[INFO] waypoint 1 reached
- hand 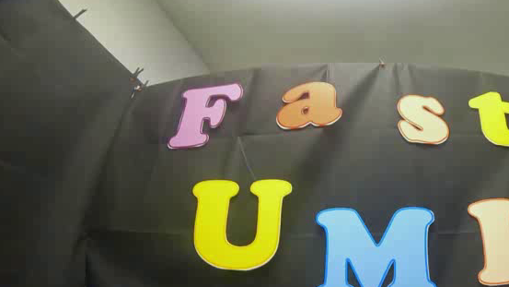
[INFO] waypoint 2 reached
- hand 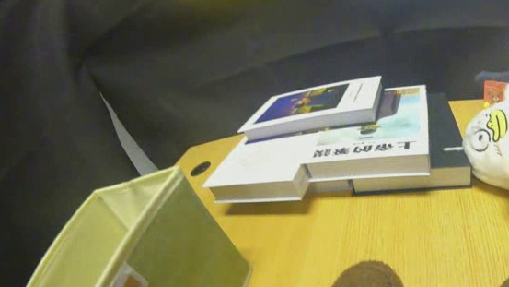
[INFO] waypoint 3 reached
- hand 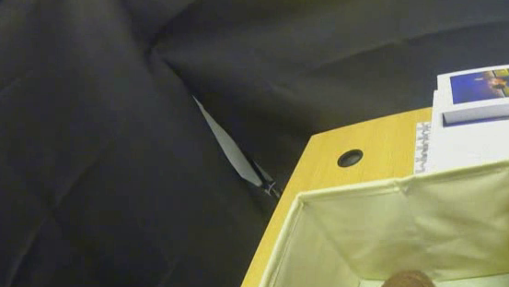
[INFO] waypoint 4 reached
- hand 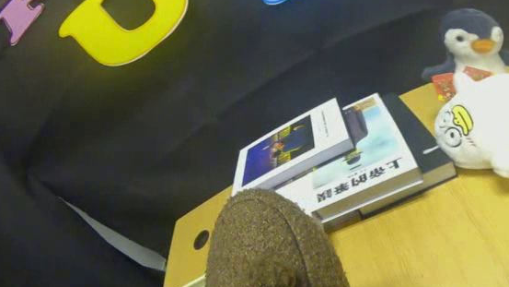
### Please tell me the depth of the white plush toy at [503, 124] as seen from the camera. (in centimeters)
28.9

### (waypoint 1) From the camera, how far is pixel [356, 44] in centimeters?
241.7

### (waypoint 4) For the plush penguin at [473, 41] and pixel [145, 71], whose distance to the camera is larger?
pixel [145, 71]

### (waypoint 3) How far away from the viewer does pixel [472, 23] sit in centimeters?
48.8

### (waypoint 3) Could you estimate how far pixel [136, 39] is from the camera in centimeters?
81.2

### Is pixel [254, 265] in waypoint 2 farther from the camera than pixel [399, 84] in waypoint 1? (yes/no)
No.

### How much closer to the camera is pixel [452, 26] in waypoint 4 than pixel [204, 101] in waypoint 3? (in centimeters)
59.1

